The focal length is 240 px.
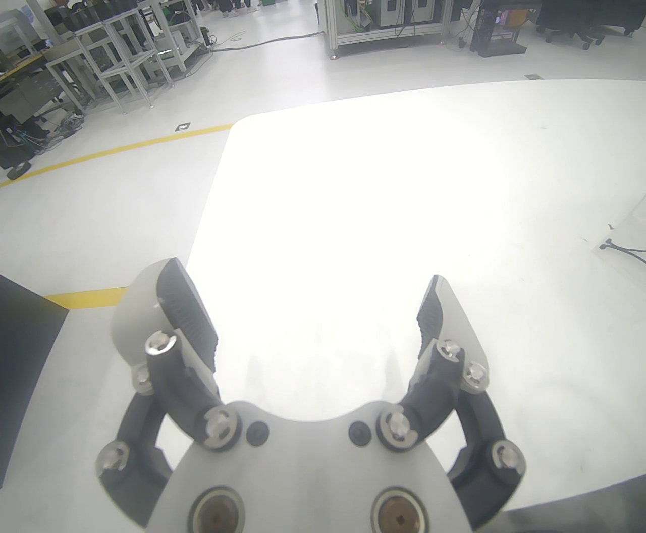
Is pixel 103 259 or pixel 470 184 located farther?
pixel 103 259

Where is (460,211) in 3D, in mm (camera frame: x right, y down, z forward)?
(170, -63, 276)

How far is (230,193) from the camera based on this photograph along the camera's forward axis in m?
0.35

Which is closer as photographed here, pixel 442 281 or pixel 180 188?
pixel 442 281

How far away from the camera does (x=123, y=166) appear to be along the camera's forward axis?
189.7 centimetres

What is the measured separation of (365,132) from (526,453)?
42.9 centimetres

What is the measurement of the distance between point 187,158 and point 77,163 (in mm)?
1265

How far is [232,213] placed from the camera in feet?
1.07

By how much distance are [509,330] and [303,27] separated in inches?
192.65

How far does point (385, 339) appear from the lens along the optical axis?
20.8 centimetres

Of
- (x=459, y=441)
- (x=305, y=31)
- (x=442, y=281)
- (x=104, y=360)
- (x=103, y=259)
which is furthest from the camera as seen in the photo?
(x=305, y=31)

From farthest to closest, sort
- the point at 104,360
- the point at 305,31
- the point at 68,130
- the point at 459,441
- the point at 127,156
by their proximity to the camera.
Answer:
1. the point at 305,31
2. the point at 68,130
3. the point at 127,156
4. the point at 104,360
5. the point at 459,441

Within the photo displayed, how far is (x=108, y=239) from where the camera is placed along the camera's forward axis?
1438 millimetres

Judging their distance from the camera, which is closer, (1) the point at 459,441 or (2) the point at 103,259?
(1) the point at 459,441

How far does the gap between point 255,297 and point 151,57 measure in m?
4.05

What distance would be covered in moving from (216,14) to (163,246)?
265.02 inches

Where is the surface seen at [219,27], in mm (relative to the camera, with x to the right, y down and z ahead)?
(-1805, -4561, 4290)

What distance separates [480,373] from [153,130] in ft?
9.58

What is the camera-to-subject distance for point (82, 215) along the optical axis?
63.82 inches

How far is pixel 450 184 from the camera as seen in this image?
0.993 ft

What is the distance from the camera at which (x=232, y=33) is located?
3868mm

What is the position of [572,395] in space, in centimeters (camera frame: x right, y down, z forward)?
(19.3, 9.7, 16.3)

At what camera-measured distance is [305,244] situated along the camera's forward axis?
0.28 meters
